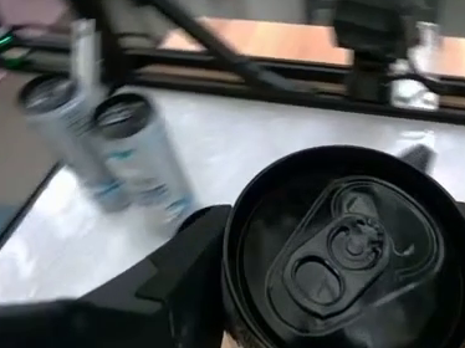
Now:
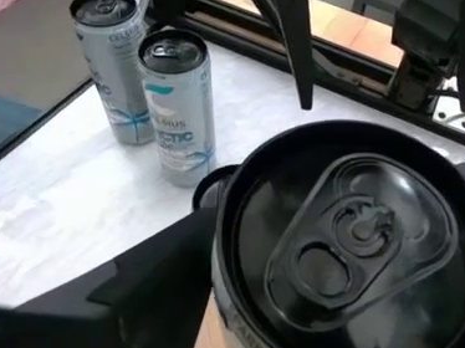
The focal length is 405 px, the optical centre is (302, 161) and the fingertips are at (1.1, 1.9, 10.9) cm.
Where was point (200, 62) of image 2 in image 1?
[150, 118]
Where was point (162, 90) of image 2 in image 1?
[123, 154]
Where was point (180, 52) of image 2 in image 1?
[133, 113]
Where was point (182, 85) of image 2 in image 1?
[141, 144]
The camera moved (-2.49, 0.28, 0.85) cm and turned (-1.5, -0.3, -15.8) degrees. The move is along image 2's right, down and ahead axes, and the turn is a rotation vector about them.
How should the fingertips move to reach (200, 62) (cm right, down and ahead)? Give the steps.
Match in image 1: (150, 118)
Lens distortion: small
Without the rotation = (150, 118) rotated by (1.5, 0.3, 15.8) degrees = (171, 68)
Parallax in x = 171 − 200 = -29 px
Pixels from centre = 171 − 302 = -131 px
Depth = (focal length × move right − pixels from centre × move ahead) / parallax = (405 × (-2.49) − (-131) × 0.85) / (-29) = (-1008.45 − (-111.35)) / (-29) = -897.1 / (-29) = 30.9 cm
Right of the camera = (x − centre x) × depth / focal length = (200 − 302) × 30.9 / 405 = -7.8 cm
Down from the camera = (y − centre y) × depth / focal length = (62 − 161) × 30.9 / 405 = -7.6 cm
From the fingertips = (right, down, depth) − fingertips = (-7.8, -7.6, 30.9) − (1.1, 1.9, 10.9) = (-8.9, -9.5, 20.0) cm
Between the fingers? no
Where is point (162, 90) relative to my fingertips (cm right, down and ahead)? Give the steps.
Match in image 1: (123, 154)
Lens distortion: small
Without the rotation = (123, 154) rotated by (1.5, 0.3, 15.8) degrees = (135, 95)
Parallax in x = 135 − 162 = -27 px
Pixels from centre = 135 − 302 = -167 px
Depth = (focal length × move right − pixels from centre × move ahead) / parallax = (405 × (-2.49) − (-167) × 0.85) / (-27) = (-1008.45 − (-141.95)) / (-27) = -866.5 / (-27) = 32.1 cm
Right of the camera = (x − centre x) × depth / focal length = (162 − 302) × 32.1 / 405 = -11.1 cm
Down from the camera = (y − centre y) × depth / focal length = (90 − 161) × 32.1 / 405 = -5.6 cm
From the fingertips = (right, down, depth) − fingertips = (-11.1, -5.6, 32.1) − (1.1, 1.9, 10.9) = (-12.2, -7.5, 21.2) cm
Between the fingers? no
